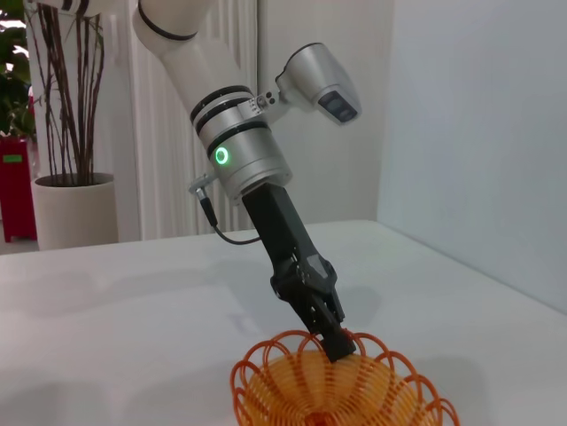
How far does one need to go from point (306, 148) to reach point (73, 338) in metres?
1.024

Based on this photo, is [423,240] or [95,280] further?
[423,240]

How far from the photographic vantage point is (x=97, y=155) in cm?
246.0

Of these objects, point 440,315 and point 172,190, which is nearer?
point 440,315

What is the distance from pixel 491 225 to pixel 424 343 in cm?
23.1

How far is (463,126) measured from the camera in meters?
0.702

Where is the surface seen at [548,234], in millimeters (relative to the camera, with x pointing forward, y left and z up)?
(593, -284, -22)

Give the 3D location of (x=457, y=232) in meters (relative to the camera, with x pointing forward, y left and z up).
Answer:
(0.728, -0.227, -0.024)

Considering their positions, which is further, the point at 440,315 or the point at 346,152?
the point at 346,152

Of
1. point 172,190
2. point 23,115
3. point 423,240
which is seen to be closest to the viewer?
point 423,240

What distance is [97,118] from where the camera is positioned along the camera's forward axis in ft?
7.723

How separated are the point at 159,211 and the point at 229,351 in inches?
52.03

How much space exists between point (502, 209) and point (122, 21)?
53.81 inches

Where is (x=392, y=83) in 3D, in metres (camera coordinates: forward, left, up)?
(0.849, -0.162, 0.205)

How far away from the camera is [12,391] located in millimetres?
423

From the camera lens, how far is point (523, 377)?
45.3 cm

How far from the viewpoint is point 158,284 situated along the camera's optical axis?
640 millimetres

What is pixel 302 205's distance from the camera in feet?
5.009

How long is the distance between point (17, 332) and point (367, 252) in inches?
17.54

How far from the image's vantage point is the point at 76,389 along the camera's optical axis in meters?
0.428

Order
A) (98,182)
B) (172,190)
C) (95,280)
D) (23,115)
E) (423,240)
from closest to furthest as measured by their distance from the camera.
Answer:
1. (95,280)
2. (423,240)
3. (172,190)
4. (98,182)
5. (23,115)

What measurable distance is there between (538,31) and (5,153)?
289.8 cm

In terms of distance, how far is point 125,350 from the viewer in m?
0.490
